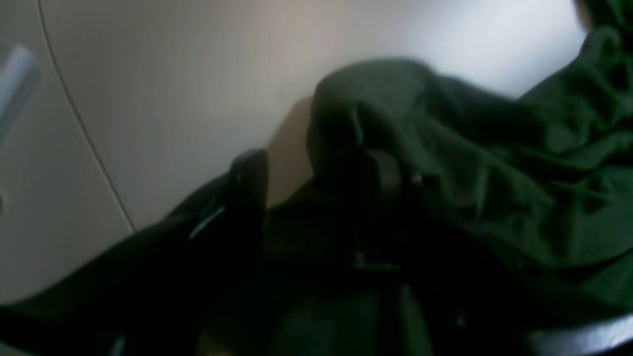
- distance from camera to the point at (296,109): 139 mm
- the point at (480,195) z distance from camera: 133 mm
- camera depth of the point at (163,90): 127 mm
- depth diff the point at (555,38) - the point at (253,110): 40 mm
- measured depth of the point at (221,148): 130 mm
- depth reading for the point at (83,130): 119 mm
